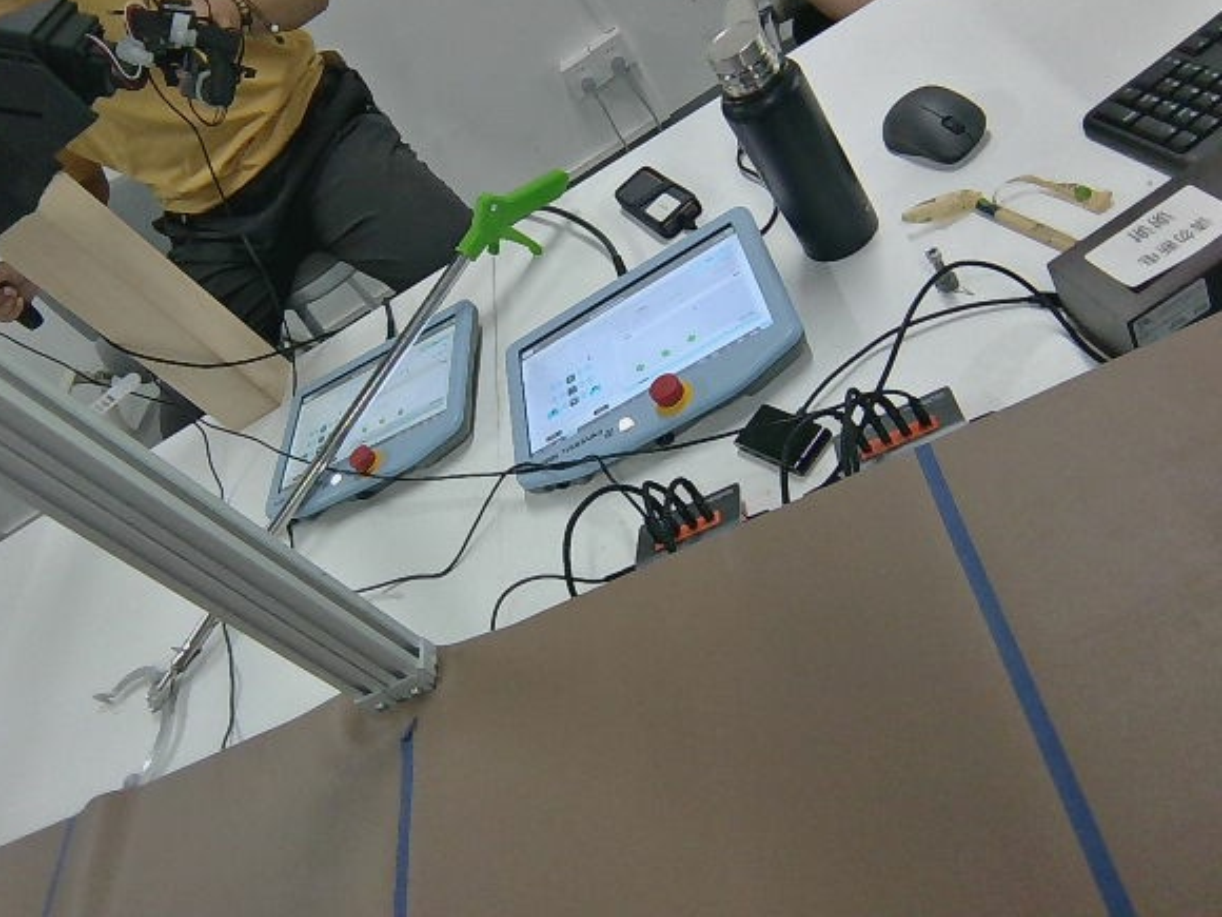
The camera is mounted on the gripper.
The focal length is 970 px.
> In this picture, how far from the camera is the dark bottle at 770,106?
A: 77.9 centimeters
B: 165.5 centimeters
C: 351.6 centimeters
A
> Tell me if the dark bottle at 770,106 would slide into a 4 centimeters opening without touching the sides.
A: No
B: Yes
A
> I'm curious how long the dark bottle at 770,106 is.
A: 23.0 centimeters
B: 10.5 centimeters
A
